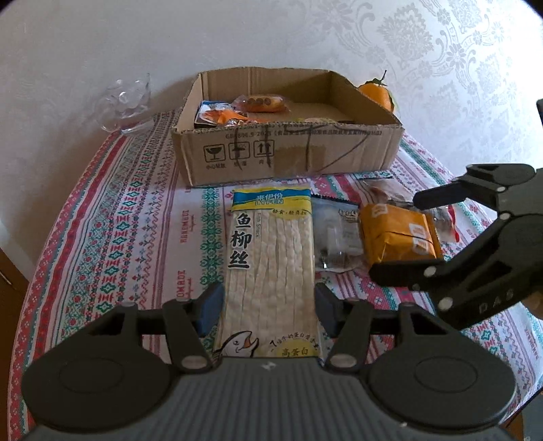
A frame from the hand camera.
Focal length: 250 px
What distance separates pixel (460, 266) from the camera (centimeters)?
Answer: Roughly 9.7 cm from the viewpoint.
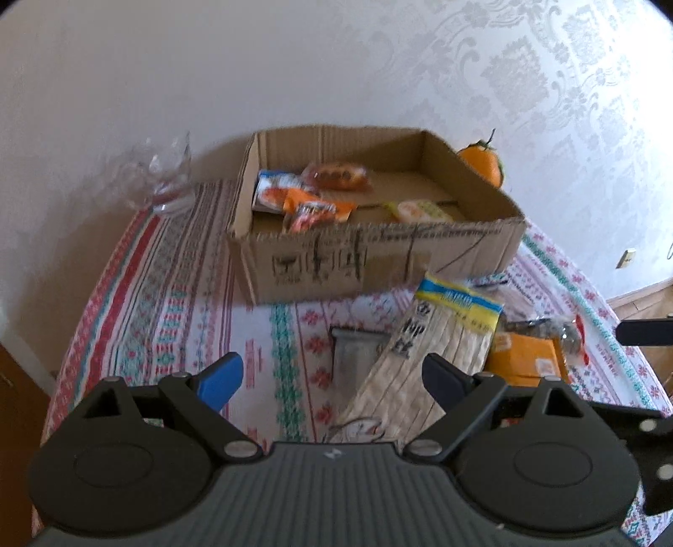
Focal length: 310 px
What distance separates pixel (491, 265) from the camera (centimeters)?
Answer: Roughly 26.2 cm from the viewpoint.
